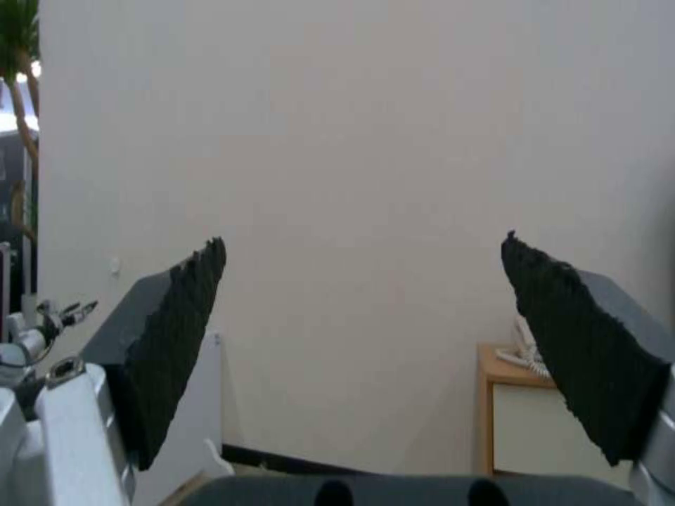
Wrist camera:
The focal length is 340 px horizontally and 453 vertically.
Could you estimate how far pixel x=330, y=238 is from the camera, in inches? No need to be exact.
Around 49 in.
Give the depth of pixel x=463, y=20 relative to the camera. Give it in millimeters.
Around 1056 mm.
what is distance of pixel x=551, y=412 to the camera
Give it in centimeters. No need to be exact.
Around 69 cm.
